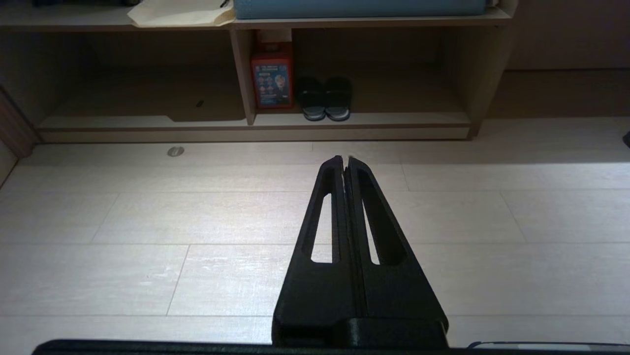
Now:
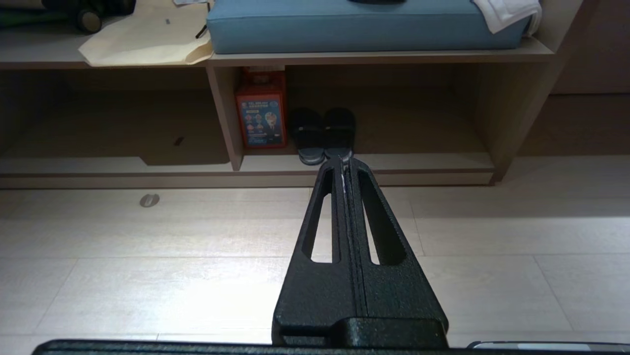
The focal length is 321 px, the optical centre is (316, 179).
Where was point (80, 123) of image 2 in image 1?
[112, 90]
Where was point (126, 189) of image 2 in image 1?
[155, 143]
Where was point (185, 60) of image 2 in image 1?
[213, 22]
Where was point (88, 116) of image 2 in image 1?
[119, 84]
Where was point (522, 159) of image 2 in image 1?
[497, 120]
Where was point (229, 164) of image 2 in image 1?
[245, 120]
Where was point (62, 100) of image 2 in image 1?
[94, 72]
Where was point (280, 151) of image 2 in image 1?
[287, 110]
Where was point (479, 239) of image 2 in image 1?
[455, 179]
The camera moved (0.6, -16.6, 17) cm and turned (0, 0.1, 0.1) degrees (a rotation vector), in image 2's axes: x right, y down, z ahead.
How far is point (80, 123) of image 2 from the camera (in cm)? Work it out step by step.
Same point in image 1: (112, 90)
Lens distortion: small
Without the rotation = (112, 90) rotated by (0, -0.1, -0.1) degrees = (111, 90)
Disparity in y = 90 - 123 = -33 px
Pixels from centre = 90 - 179 = -89 px
Depth = (focal length * move down - pixels from centre * move ahead) / disparity = (321 * (-16.6) - (-89) * 17) / (-33) = (-5328.6 - (-1513)) / (-33) = -3815.6 / (-33) = 115.6 cm
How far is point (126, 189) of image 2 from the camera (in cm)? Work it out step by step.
Same point in image 1: (155, 143)
Lens distortion: small
Without the rotation = (155, 143) rotated by (0, -0.1, -0.1) degrees = (154, 143)
Disparity in y = 143 - 189 = -46 px
Pixels from centre = 143 - 179 = -36 px
Depth = (focal length * move down - pixels from centre * move ahead) / disparity = (321 * (-16.6) - (-36) * 17) / (-46) = (-5328.6 - (-612)) / (-46) = -4716.6 / (-46) = 102.5 cm
